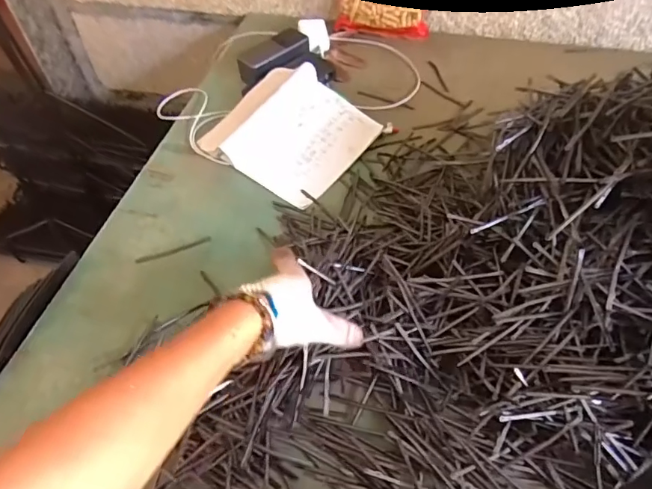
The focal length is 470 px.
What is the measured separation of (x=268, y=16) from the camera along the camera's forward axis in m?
1.024

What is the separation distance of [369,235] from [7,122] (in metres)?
1.063

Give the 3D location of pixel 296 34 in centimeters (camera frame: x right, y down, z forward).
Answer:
(-5.4, -38.3, 86.0)

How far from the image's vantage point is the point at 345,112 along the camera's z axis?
0.746 m

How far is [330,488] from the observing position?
432 millimetres

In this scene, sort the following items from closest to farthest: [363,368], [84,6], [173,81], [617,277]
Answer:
1. [617,277]
2. [363,368]
3. [84,6]
4. [173,81]

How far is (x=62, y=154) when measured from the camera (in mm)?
1283

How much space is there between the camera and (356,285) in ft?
1.729

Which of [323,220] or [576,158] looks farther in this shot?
[323,220]

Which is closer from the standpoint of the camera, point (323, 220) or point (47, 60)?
point (323, 220)

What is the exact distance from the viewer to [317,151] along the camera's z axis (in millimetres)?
711

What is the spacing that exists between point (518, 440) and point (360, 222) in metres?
0.308

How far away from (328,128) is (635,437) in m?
0.540

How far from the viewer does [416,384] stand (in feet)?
1.583

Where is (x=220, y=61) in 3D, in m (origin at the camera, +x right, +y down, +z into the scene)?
(-0.196, -0.341, 0.881)

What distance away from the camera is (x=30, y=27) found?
122.1 cm

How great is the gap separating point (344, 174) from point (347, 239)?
0.462 ft

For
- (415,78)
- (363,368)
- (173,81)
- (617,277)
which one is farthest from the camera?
(173,81)

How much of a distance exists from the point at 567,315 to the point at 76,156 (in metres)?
1.298

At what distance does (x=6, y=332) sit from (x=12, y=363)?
0.114 ft

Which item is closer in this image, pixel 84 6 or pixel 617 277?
pixel 617 277

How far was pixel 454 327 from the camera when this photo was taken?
0.490 m

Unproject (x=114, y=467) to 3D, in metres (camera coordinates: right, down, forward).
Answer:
(-0.115, 0.121, 0.257)
